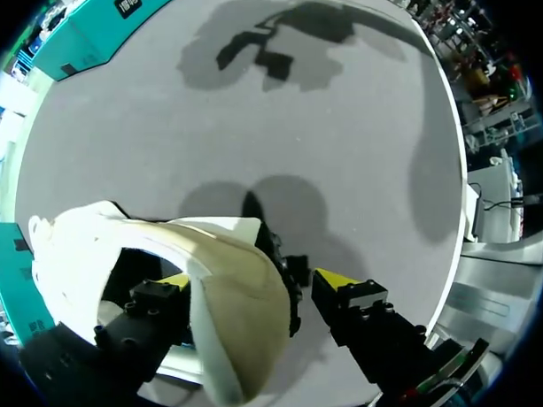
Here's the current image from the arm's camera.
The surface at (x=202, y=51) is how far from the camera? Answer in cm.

16.0cm, roughly.

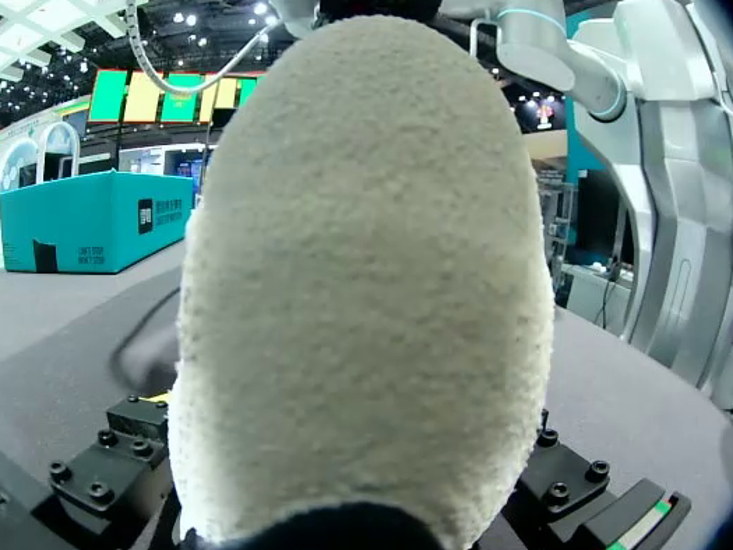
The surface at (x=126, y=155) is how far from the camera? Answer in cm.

353.5cm, roughly.

